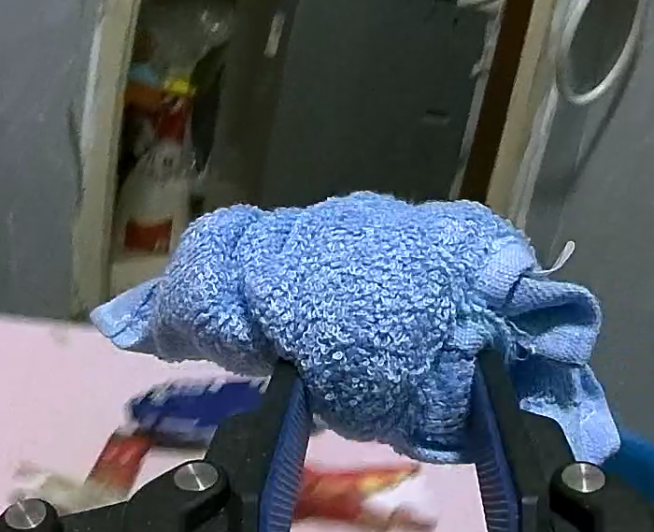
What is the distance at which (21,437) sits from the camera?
0.946 feet

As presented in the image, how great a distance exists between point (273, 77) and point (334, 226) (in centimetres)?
114.4

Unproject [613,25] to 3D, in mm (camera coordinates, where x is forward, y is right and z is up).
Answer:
(861, 504, 423)

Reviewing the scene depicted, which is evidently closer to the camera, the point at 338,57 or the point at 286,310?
the point at 286,310

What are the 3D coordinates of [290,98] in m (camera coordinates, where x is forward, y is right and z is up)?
(1.170, -0.081, 0.350)

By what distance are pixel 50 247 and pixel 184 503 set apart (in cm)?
79.5

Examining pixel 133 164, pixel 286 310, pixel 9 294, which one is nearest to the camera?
pixel 286 310

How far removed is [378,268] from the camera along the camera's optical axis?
112 mm

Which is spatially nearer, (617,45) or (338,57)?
(617,45)

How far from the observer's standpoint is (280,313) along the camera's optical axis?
113 millimetres

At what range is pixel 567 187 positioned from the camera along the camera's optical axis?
40.23 inches

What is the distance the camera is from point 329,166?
126.9cm

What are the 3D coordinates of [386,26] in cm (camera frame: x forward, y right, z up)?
(118.1, 12.5, 52.6)

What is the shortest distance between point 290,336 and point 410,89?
49.00 inches

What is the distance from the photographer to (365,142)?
1.28m

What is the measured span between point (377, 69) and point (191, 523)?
4.075ft

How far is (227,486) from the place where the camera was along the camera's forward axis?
0.263ft

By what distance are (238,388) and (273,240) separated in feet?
0.78

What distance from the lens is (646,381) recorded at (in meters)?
0.83

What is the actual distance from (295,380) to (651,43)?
992 mm

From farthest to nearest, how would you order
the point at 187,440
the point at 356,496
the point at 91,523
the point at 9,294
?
the point at 9,294 > the point at 187,440 > the point at 356,496 > the point at 91,523

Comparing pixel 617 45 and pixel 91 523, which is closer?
pixel 91 523

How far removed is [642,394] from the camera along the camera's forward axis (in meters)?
0.84
